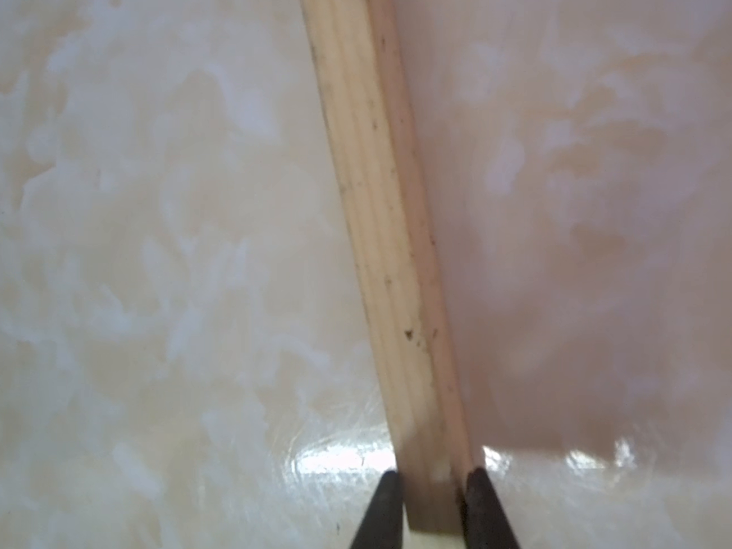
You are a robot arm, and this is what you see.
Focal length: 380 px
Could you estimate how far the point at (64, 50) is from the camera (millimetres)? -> Approximately 135 mm
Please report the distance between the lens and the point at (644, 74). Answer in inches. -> Approximately 2.9 in
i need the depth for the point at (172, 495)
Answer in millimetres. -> Approximately 156 mm
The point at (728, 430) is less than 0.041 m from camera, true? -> No
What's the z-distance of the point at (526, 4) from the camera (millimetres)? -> Approximately 80 mm
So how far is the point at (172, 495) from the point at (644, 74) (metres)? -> Approximately 0.196 m
